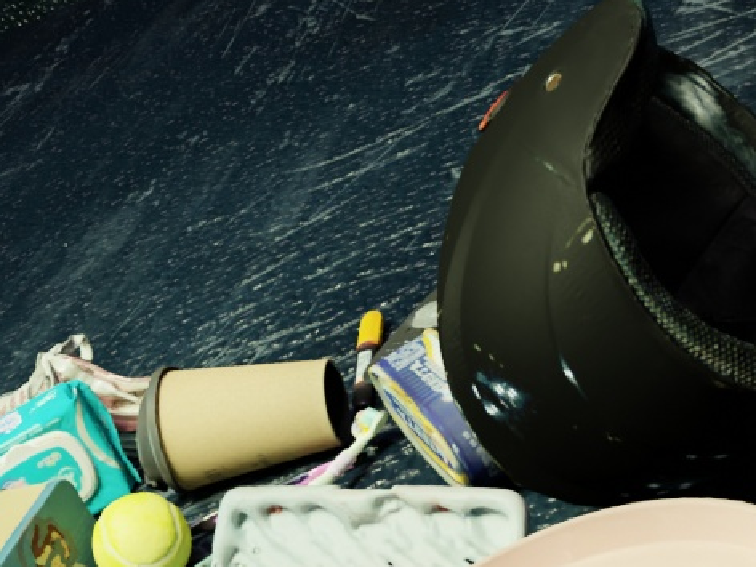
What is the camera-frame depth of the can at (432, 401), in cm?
92.1
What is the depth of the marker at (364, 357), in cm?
109.2
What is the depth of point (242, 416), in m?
0.984
